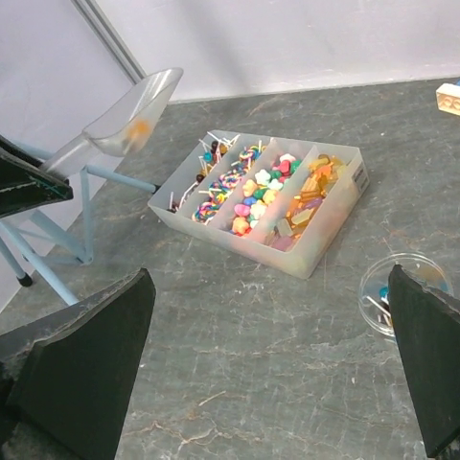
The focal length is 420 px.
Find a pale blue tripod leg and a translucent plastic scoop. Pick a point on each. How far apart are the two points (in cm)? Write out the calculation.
Pale blue tripod leg: at (23, 277), depth ≈ 71.9 cm
Translucent plastic scoop: at (119, 133), depth ≈ 40.6 cm
Offset across the image ≈ 33.6 cm
Depth offset = 71.9 − 40.6 = 31.3 cm
Straight-line distance = √(offset across the image² + depth offset²) = √(33.6² + 31.3²) = 45.9 cm
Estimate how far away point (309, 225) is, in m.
0.468
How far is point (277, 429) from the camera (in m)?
0.397
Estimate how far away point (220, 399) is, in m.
0.441
